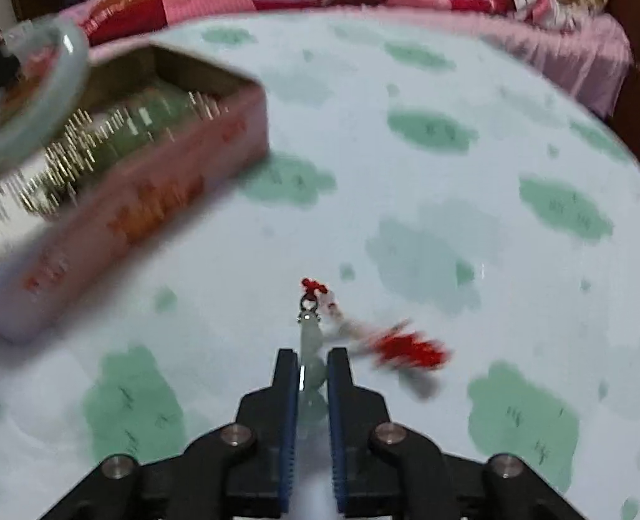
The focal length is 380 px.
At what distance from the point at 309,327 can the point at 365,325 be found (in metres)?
0.035

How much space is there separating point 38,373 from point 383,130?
0.251 metres

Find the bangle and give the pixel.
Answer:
(70,50)

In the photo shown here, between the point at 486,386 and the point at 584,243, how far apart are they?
0.119 m

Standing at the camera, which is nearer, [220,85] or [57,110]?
[57,110]

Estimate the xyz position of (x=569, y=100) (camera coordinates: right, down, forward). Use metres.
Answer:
(0.246, -0.156, 0.293)

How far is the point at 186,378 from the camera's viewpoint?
14.7cm

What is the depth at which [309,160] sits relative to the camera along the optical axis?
0.229 meters

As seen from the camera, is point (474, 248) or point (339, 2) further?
point (339, 2)

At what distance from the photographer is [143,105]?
260 mm

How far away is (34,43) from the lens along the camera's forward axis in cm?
12.1

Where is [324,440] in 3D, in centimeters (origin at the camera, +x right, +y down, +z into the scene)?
(0.2, 6.8, 13.3)

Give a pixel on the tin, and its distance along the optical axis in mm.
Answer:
(169,187), 183 mm

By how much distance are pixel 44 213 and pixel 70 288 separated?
0.073 m

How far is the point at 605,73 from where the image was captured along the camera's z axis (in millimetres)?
967

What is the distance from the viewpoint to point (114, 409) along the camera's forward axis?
0.135m

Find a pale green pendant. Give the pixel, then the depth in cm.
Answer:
(311, 337), 13.6 cm

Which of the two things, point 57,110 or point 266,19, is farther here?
point 266,19

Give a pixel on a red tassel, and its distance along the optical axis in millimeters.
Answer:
(407, 350), 152 millimeters

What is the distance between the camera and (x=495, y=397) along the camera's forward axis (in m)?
0.142

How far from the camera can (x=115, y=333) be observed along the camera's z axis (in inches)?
6.12
